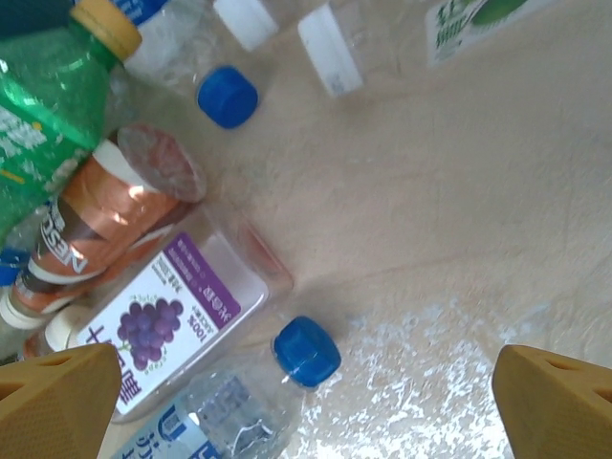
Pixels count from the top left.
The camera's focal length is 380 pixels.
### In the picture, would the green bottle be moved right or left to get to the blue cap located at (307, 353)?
Right

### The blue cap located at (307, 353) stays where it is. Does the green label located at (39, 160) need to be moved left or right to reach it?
Right

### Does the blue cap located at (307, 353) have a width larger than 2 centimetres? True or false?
True

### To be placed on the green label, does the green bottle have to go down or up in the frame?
Down

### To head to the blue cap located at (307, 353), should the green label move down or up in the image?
Down

